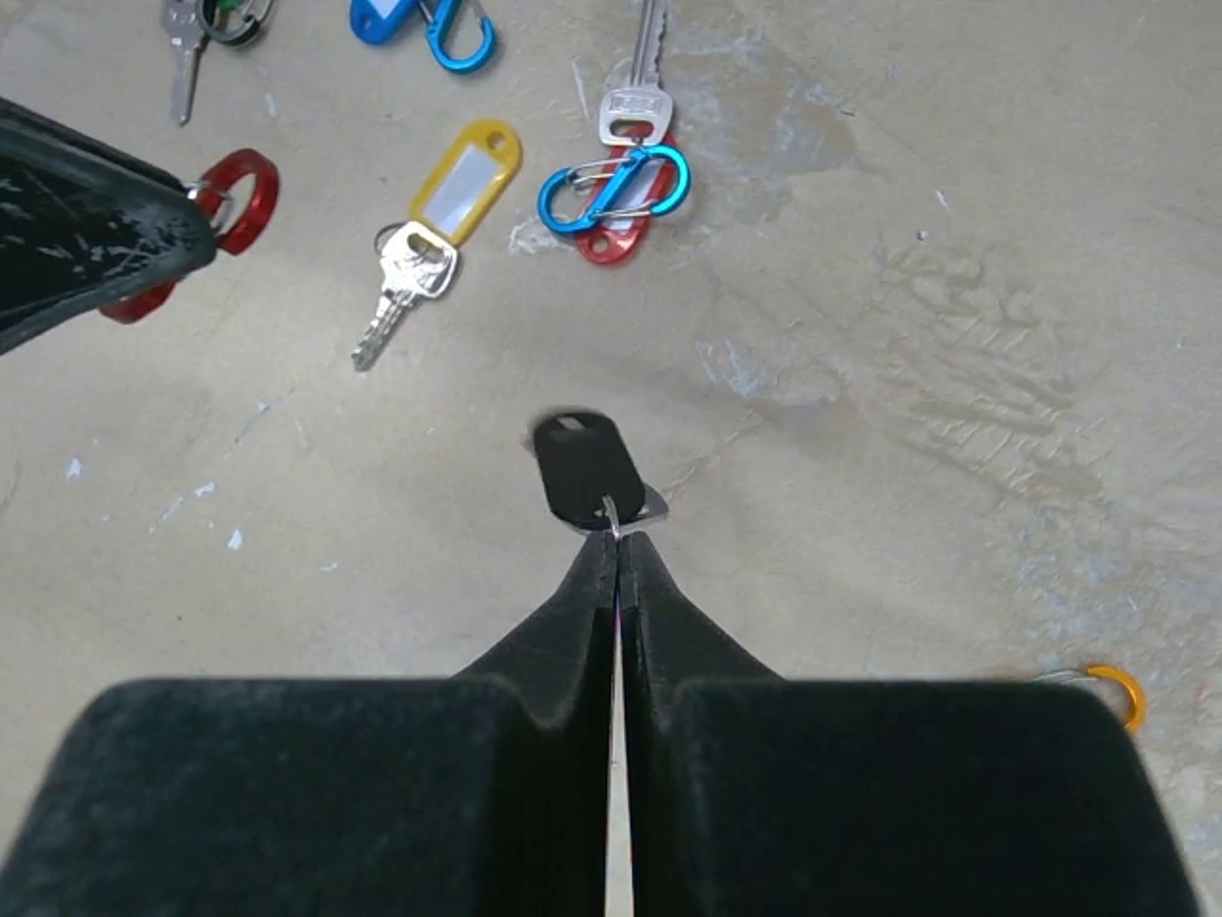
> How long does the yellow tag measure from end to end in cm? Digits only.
4.2
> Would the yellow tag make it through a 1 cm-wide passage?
No.
